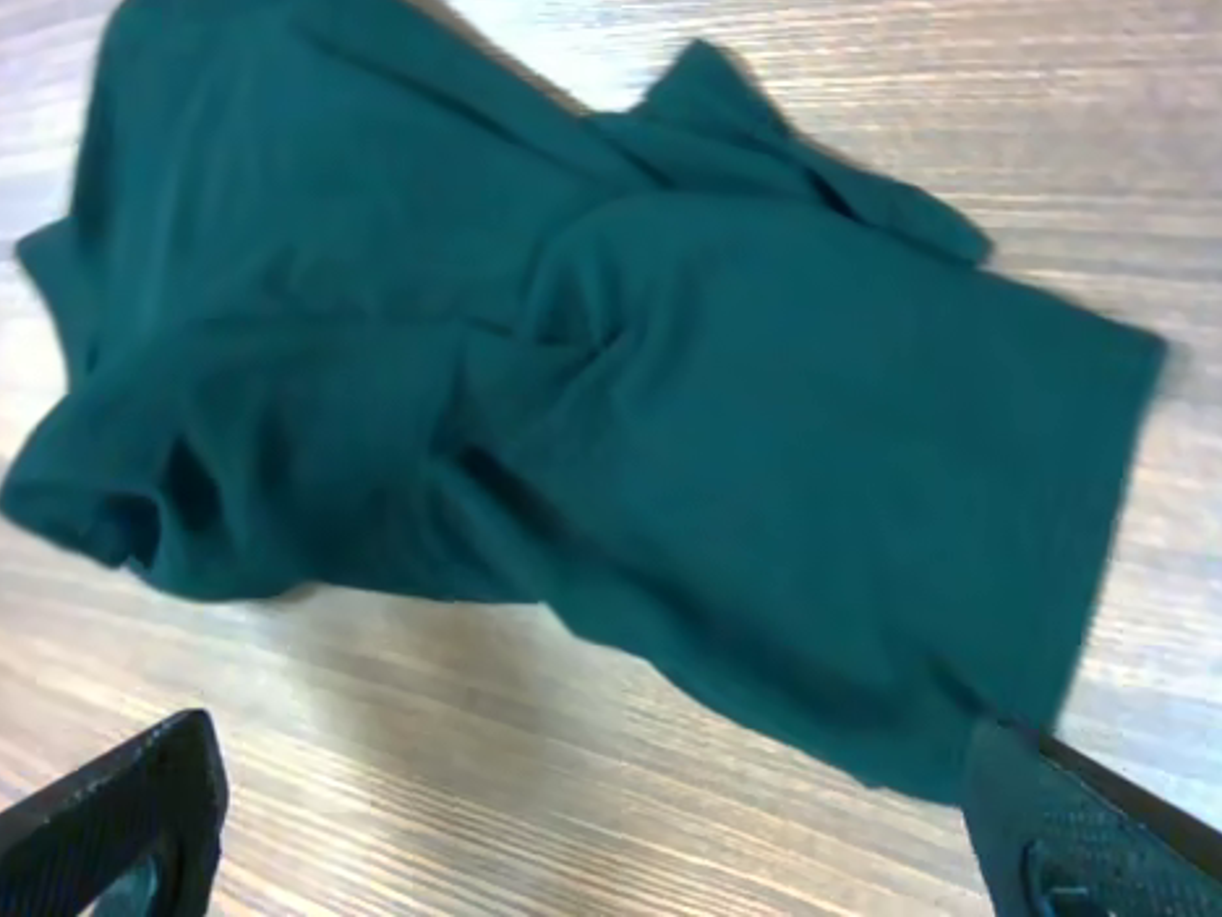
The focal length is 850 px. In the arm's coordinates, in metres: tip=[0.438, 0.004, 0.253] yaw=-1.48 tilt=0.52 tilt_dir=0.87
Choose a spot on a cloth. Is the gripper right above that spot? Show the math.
Cloth: at (507, 351)
Where the gripper would land: (859, 495)
Error right in the image ≈ -0.156 m
Error up in the image ≈ 0.058 m
Image right, in the arm's axes = (cos(yaw), sin(yaw)) = (cos(-1.48), sin(-1.48)) = (0.091, -0.996)
Image up, in the arm's axes = (-sin(yaw), cos(yaw)) = (0.996, 0.091)
Move = error right × image right + error up × image up = -0.156 × (0.091, -0.996) + 0.058 × (0.996, 0.091) = (0.044, 0.161) m
Target = tip + move = (0.438, 0.004) + (0.044, 0.161) = (0.482, 0.165) m
Length of the move = √(0.044² + 0.161²) = 0.167 m
Lined up (within 0.02 m)? 0.167 ≥ 0.02, so no
